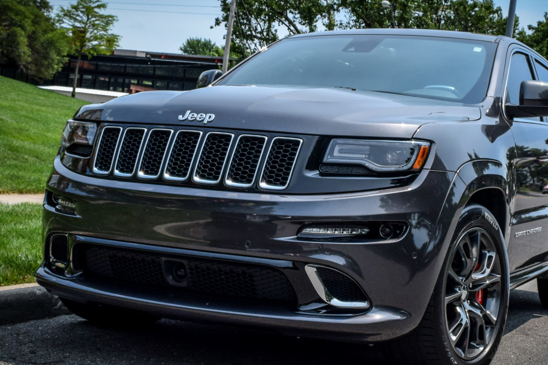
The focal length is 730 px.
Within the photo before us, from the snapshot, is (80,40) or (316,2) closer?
(316,2)

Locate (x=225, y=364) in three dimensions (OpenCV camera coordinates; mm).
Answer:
(-236, 886, 3547)

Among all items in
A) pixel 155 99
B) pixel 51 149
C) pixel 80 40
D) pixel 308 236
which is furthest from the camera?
pixel 80 40

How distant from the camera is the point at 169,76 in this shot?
77.4 m

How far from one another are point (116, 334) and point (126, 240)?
3.42 ft

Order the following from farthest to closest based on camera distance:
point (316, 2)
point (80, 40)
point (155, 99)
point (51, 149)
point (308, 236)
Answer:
point (80, 40)
point (316, 2)
point (51, 149)
point (155, 99)
point (308, 236)

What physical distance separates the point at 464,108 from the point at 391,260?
115cm

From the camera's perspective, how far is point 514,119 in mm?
4249

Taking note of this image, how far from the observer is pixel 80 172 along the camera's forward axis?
3502 mm

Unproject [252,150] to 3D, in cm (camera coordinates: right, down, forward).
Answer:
(-9, -14, 311)

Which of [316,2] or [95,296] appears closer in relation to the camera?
[95,296]

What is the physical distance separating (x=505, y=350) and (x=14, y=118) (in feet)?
66.1

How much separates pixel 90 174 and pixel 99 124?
0.91 feet

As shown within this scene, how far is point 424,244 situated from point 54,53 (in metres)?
61.4

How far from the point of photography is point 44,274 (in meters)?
3.59

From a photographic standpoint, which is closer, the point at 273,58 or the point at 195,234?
the point at 195,234

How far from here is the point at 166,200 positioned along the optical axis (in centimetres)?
312

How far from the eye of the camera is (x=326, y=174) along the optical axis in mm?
3010

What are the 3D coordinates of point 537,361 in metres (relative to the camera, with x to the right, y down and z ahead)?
(1.49, 1.02, 4.07)

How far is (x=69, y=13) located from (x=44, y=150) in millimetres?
39957

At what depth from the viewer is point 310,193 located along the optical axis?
2.97 metres

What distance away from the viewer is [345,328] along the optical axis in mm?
2971

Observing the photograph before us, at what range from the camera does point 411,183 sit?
9.86ft
